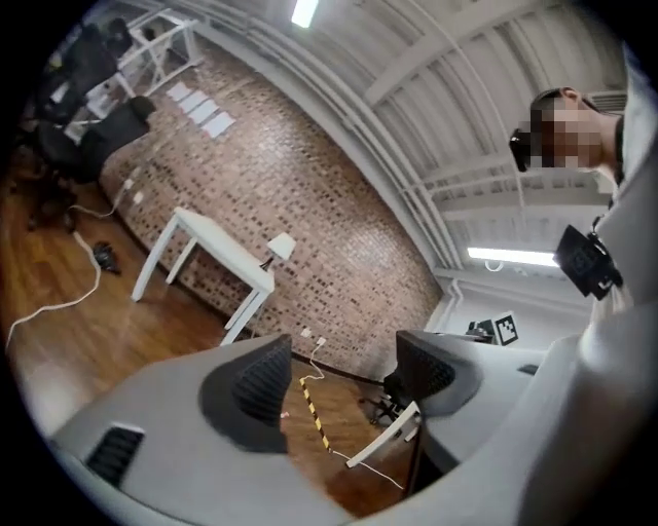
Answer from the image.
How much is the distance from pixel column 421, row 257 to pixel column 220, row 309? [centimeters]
279.6 centimeters
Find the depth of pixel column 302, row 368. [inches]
60.4 inches
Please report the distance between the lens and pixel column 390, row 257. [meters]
2.063 meters
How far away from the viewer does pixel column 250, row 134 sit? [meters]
1.168 meters
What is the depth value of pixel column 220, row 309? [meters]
1.267 meters
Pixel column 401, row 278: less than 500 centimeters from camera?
yes
